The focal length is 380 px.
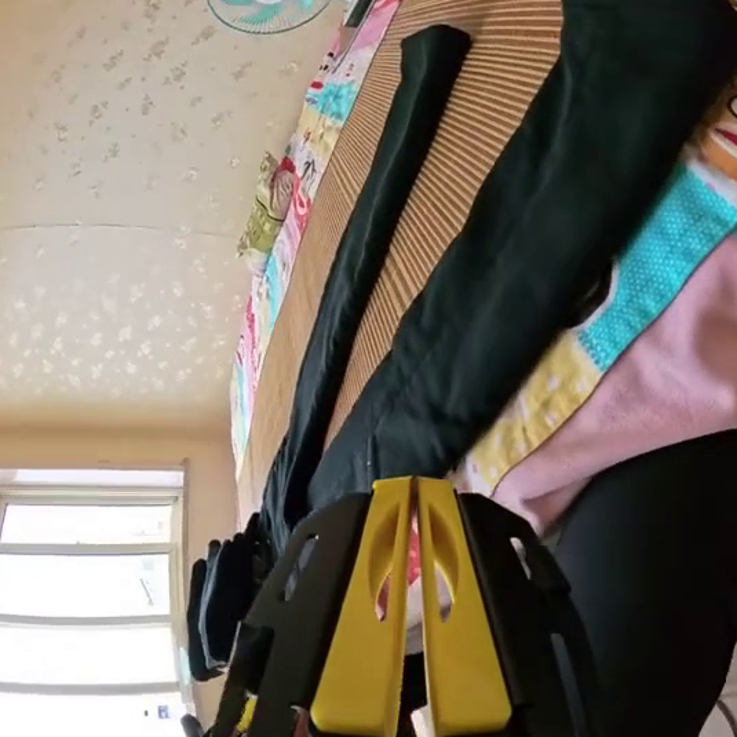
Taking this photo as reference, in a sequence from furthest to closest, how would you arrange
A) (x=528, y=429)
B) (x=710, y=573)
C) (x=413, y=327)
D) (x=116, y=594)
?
(x=116, y=594)
(x=413, y=327)
(x=528, y=429)
(x=710, y=573)

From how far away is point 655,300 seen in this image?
15.9 centimetres

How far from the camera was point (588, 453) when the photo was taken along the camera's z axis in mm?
191

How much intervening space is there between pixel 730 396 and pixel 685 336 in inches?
1.46

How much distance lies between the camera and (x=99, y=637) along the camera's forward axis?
4.627ft

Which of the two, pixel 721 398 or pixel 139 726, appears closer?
pixel 721 398

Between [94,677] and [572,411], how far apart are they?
2345 mm

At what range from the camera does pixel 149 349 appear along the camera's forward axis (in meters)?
1.95

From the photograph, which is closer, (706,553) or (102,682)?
(706,553)

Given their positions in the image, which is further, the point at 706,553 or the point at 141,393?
the point at 141,393

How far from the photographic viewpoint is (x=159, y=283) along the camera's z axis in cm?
173.3

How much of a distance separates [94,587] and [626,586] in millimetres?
2445

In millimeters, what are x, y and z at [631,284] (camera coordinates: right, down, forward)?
(128, -51, 169)

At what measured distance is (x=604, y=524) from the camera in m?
0.17

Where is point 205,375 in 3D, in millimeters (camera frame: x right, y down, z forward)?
(-929, 2, 2154)

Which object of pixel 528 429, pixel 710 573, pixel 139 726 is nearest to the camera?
pixel 710 573

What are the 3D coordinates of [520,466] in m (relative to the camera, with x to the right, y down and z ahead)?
(0.096, 0.058, 0.225)

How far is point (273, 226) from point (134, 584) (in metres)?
1.94

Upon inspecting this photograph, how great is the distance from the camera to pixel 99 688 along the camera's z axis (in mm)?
1208

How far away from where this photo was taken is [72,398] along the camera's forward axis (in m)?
1.96

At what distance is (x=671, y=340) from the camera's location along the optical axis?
0.502 feet

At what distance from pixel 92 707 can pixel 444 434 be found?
226.4cm

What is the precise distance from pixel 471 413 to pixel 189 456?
2.35m
